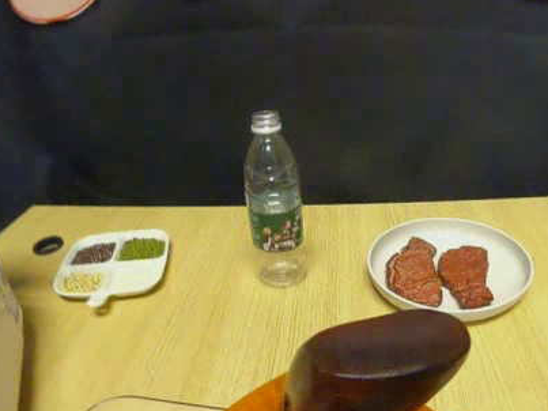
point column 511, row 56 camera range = 60 centimetres
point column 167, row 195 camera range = 85 centimetres
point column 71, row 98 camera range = 77 centimetres
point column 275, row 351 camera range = 43 centimetres
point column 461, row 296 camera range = 44 centimetres
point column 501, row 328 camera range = 40 centimetres
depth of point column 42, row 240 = 72 centimetres
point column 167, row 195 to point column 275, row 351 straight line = 51 centimetres
